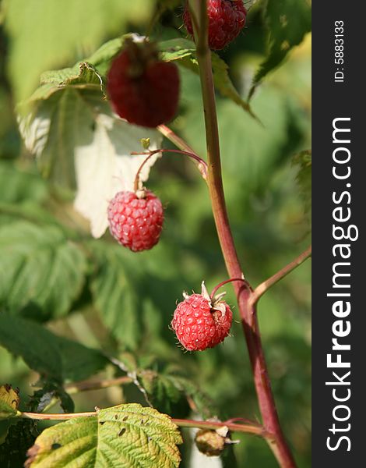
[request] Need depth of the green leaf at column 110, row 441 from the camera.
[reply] About 310 mm.
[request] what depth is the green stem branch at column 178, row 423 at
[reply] It's 320 mm away.
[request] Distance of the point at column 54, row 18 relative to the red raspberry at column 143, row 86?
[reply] Around 27 mm, point to point.
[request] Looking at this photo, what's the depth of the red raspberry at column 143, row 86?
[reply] It's 258 mm away.
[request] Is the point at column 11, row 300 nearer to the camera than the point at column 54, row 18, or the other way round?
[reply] It's the point at column 54, row 18.
